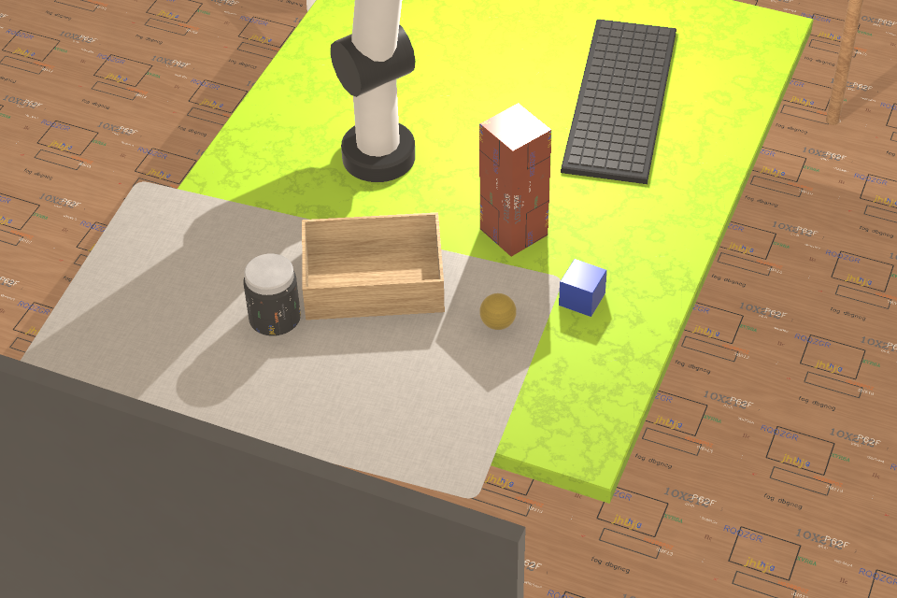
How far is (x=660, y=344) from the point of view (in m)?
2.38

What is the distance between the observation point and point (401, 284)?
93.48 inches

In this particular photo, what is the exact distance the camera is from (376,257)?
249.1 centimetres

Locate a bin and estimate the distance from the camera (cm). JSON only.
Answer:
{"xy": [372, 266], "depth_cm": 247.8}

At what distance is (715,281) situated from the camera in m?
3.36

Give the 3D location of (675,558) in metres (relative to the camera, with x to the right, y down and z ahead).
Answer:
(0.382, 0.437, 2.935)

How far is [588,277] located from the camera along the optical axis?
239.4 cm

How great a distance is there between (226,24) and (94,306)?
5.250 feet

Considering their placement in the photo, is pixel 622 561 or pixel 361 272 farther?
pixel 622 561

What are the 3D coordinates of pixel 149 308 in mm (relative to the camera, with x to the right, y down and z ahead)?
(-419, 14, 2435)

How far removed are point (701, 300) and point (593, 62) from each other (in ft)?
2.41

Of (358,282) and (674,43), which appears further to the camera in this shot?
(674,43)

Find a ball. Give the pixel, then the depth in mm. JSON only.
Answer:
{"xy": [498, 311], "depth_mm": 2361}

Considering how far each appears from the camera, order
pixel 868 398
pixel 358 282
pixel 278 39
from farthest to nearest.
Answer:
1. pixel 278 39
2. pixel 868 398
3. pixel 358 282

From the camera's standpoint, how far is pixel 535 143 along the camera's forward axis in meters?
2.36

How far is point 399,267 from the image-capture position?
8.124ft

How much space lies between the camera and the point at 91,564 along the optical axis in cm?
208.8

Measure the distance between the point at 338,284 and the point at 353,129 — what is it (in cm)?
29.1

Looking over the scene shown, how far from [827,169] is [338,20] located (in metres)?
1.20
